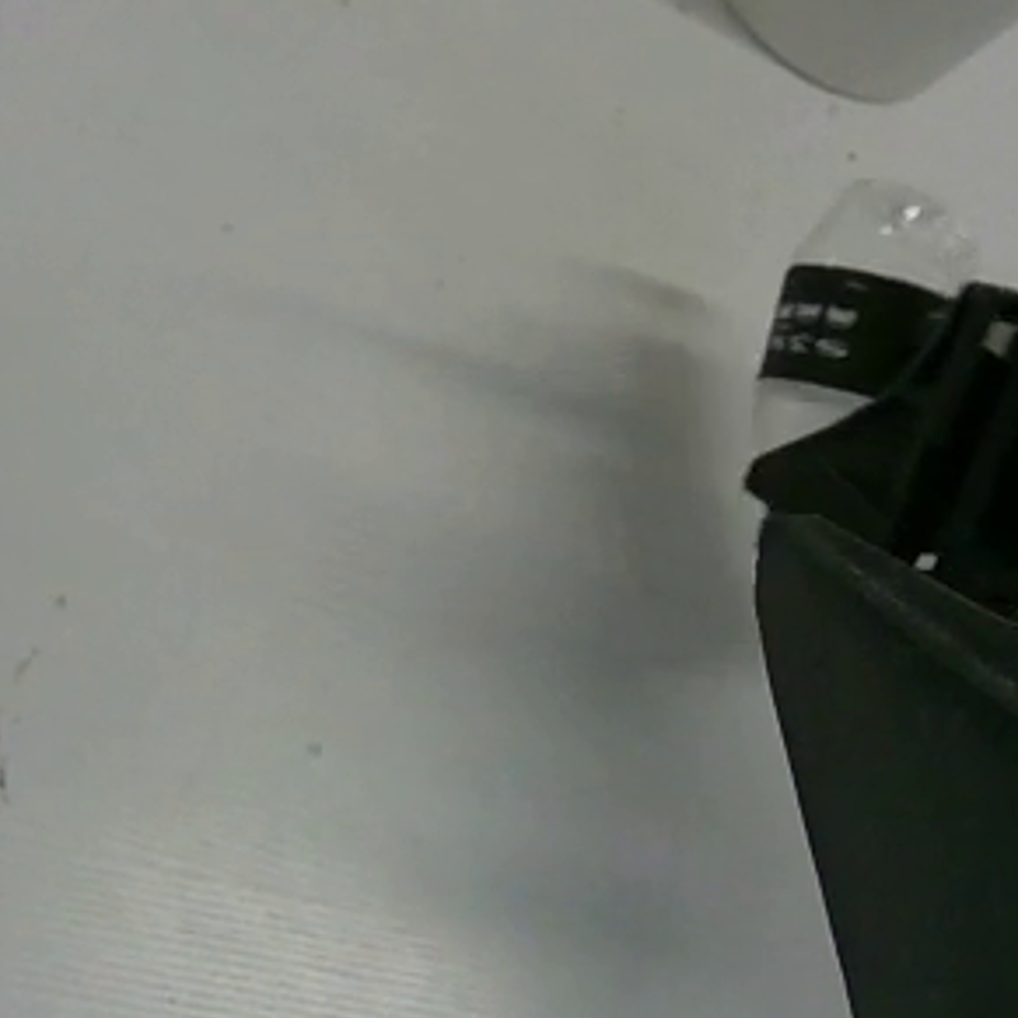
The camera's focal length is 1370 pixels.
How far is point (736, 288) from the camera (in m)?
0.577
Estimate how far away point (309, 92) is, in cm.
53.5
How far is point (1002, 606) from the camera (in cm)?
37.5
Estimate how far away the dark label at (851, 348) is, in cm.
43.7
